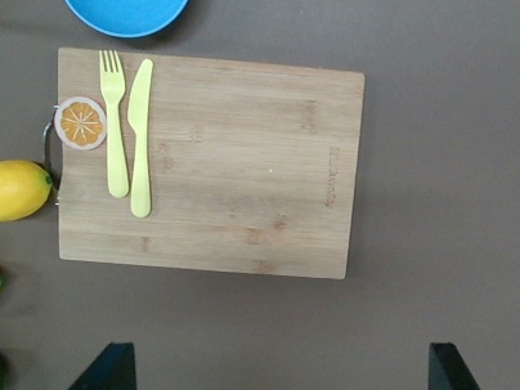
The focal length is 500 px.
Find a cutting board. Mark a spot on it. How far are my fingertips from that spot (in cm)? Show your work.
Where the fingertips would meet: at (283, 353), depth ≈ 16.4 cm
Cutting board: at (233, 167), depth ≈ 55.4 cm
Ahead = object depth - fingertip depth = 55.4 - 16.4 = 39.0 cm
Right of the fingertips ≈ -7.9 cm
Down from the fingertips ≈ -5.9 cm
Straight-line distance = √(ahead² + right² + down²) = √(39.0² + (-7.9)² + (-5.9)²) = 40.2 cm
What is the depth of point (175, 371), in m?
0.603
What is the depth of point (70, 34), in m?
0.534
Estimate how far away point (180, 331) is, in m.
0.595
